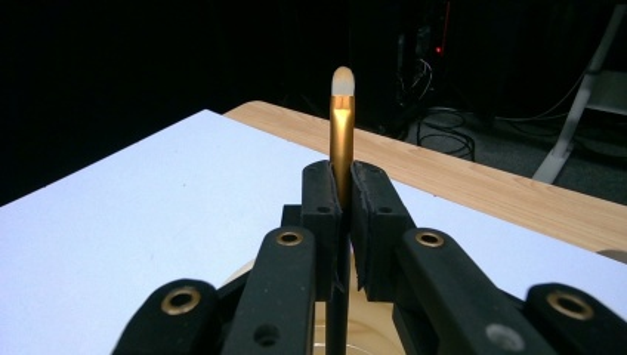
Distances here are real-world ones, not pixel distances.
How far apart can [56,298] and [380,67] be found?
4.700ft

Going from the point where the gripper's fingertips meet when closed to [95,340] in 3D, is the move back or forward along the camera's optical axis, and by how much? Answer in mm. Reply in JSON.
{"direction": "forward", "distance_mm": 118}

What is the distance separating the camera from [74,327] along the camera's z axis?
0.241 m

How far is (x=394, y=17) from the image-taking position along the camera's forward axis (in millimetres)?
1329

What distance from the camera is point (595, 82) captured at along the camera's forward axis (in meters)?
1.163

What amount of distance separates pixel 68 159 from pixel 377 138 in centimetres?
81.9

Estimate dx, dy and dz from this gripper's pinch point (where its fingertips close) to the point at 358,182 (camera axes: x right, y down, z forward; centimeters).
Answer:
(0.4, -0.5, -2.1)

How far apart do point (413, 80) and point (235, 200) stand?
165.8 centimetres

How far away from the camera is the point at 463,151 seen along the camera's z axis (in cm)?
154.7

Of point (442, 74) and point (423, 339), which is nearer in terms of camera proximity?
point (423, 339)

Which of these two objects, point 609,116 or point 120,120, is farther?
point 609,116

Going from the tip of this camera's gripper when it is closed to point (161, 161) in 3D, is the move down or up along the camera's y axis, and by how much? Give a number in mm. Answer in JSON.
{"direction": "up", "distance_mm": 26}

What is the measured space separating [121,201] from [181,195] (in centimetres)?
6.9

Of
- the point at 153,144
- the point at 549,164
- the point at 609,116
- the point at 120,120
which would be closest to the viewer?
the point at 153,144

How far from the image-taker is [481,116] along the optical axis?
5.157 feet

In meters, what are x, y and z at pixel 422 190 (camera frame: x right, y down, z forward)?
(0.117, 0.014, 0.345)

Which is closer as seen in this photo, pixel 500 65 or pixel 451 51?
pixel 500 65

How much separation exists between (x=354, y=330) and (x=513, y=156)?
158.8cm

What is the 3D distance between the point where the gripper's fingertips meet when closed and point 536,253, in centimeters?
21.0

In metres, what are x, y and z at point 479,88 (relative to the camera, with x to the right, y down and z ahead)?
(0.805, -0.430, 1.542)

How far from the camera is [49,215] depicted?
1.169 ft

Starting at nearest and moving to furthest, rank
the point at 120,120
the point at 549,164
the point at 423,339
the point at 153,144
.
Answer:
the point at 423,339 < the point at 153,144 < the point at 120,120 < the point at 549,164

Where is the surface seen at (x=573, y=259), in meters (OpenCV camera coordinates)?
(0.190, 0.060, 0.232)

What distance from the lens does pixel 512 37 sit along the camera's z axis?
49.95 inches

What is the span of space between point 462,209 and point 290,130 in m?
0.273

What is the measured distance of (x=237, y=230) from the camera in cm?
30.2

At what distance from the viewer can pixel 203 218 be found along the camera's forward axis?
321 mm
